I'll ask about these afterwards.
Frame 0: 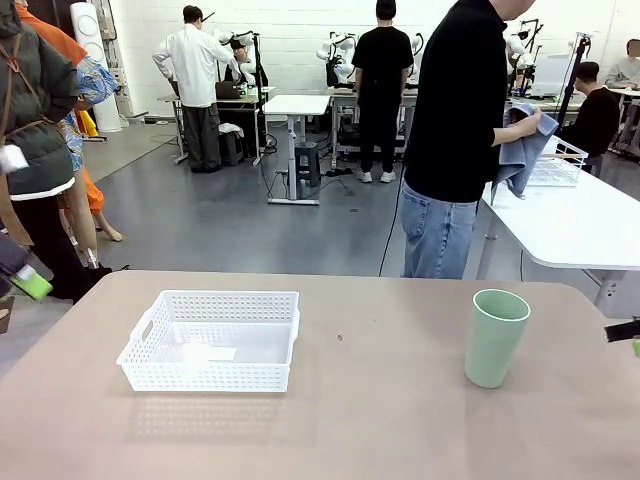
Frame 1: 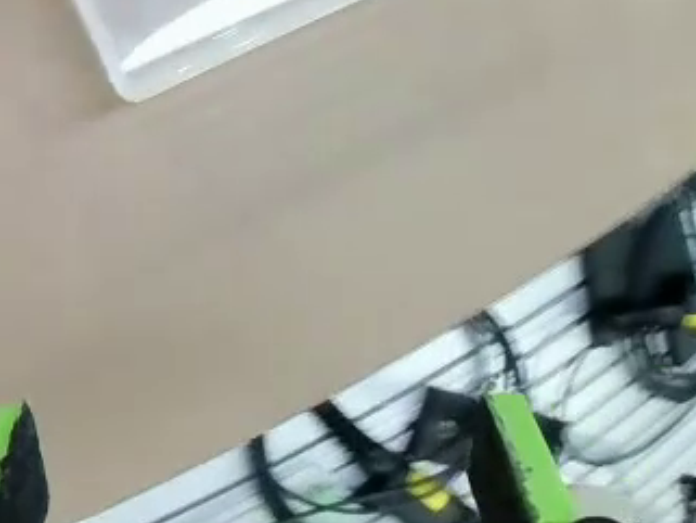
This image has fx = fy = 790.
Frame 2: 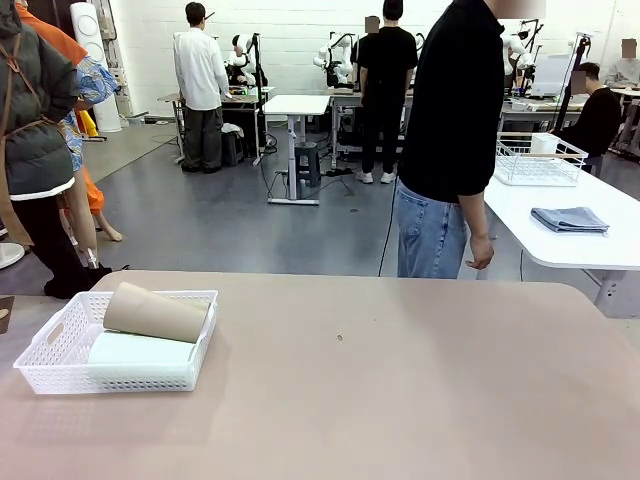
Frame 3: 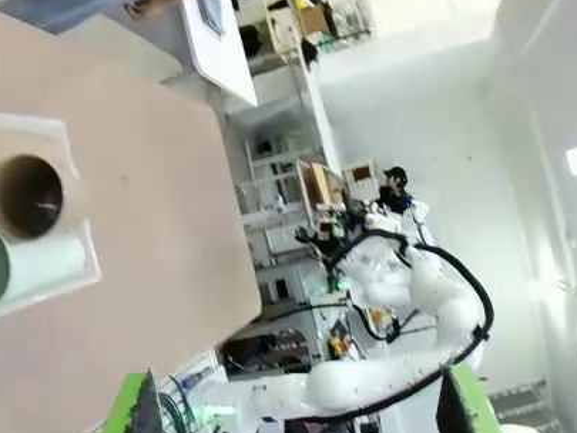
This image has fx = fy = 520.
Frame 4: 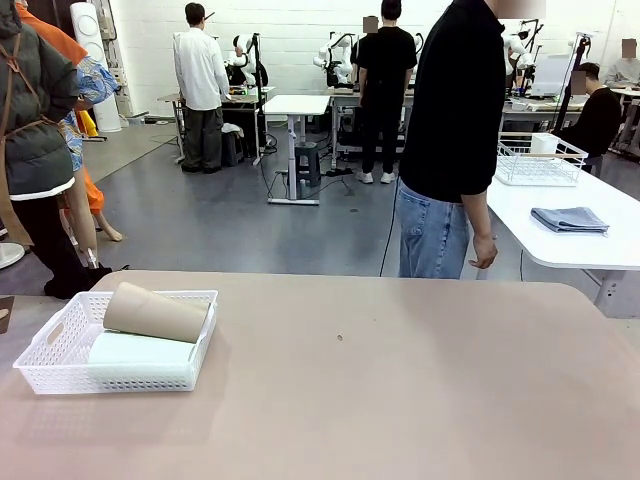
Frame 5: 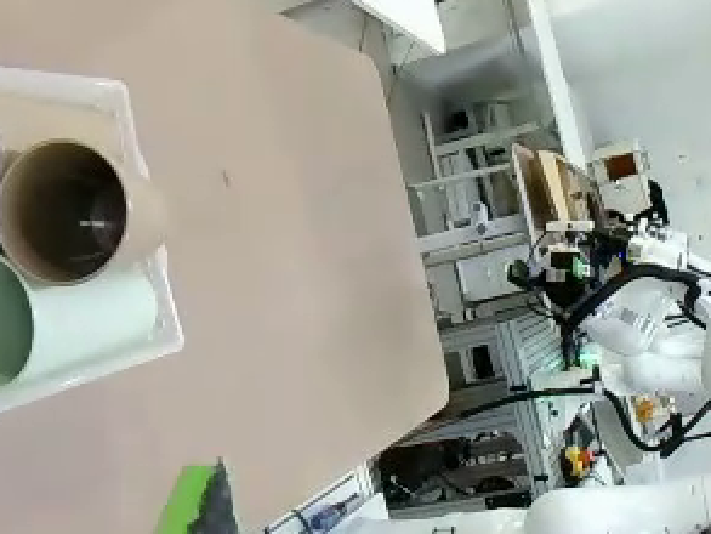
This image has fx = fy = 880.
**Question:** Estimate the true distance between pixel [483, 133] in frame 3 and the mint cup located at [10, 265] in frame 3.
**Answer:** 204.8 inches

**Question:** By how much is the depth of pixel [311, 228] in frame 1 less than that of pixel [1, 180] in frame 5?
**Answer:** 3.4 inches

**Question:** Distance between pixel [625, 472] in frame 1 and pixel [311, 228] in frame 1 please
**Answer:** 19.4 inches

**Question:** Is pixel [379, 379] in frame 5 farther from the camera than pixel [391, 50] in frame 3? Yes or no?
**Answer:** no

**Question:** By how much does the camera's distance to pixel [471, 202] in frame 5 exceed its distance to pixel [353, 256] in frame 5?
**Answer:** 120.5 inches

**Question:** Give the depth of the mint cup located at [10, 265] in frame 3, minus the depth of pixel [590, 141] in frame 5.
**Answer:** -186.9 inches

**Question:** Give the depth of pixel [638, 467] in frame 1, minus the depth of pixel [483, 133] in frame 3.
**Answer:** -169.3 inches

